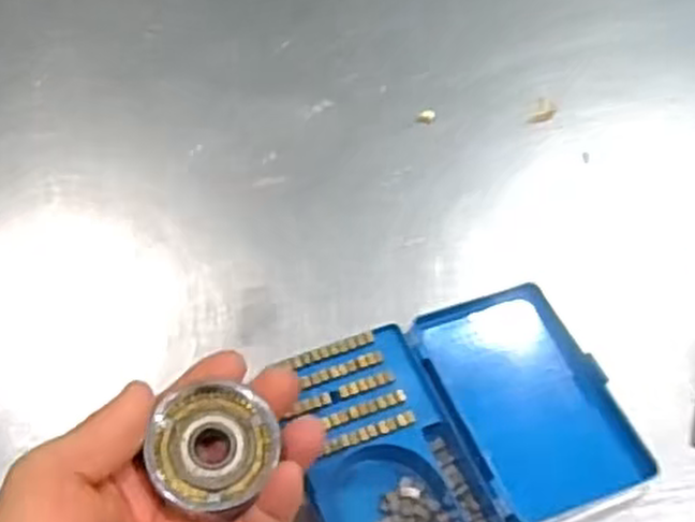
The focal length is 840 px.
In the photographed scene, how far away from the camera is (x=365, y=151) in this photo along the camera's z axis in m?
0.47

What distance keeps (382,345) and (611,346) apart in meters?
0.11

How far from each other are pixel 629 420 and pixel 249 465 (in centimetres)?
18.1

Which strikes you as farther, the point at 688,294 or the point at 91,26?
the point at 91,26

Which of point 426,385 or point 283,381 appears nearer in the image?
point 283,381

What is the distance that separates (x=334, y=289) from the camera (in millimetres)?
424

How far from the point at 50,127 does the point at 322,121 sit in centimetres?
15.6

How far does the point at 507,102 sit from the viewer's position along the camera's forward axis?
504mm

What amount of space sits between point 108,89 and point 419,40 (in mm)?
194

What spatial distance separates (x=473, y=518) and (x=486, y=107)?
244 millimetres

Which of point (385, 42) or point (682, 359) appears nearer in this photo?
point (682, 359)

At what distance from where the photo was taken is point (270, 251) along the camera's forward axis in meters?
0.43

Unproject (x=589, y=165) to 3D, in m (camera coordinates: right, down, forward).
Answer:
(0.131, -0.052, 0.477)

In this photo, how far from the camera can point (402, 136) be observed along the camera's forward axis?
18.88 inches

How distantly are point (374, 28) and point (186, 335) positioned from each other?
0.795 ft

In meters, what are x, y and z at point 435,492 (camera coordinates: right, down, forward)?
(0.037, 0.099, 0.360)

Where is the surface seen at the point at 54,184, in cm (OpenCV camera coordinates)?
(-15.9, -4.2, 44.1)

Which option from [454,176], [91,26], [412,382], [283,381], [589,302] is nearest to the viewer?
[283,381]

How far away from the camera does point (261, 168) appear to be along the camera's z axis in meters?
0.46

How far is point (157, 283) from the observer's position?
0.42 meters

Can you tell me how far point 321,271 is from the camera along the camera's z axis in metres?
0.43

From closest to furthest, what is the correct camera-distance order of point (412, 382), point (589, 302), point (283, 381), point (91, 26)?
1. point (283, 381)
2. point (412, 382)
3. point (589, 302)
4. point (91, 26)

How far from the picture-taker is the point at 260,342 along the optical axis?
0.40 metres
